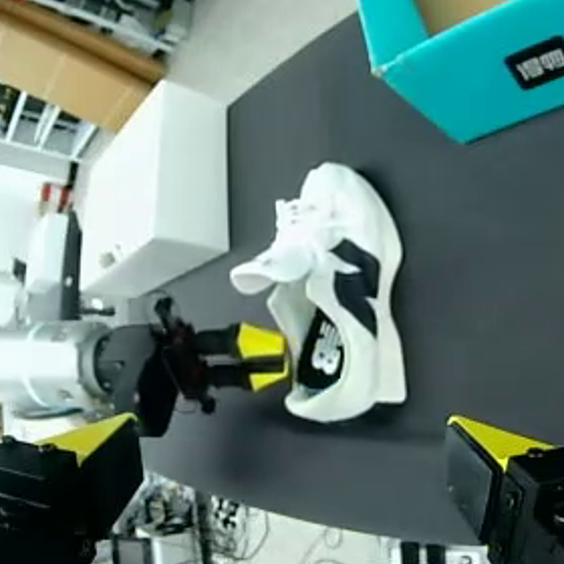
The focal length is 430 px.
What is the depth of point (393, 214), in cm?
47.1
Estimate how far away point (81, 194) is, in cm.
456.2
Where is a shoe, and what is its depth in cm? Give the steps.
Location: (329, 262)
Endpoints: (291, 202), (378, 401)
Size in pixels = sqrt((378 - 291)^2 + (401 - 202)^2) = 217 px
Actual size: about 23.0 cm
Depth = focal length * actual size / size in pixels = 430 * 23.0 / 217 = 45.6 cm
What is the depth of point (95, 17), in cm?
273.6
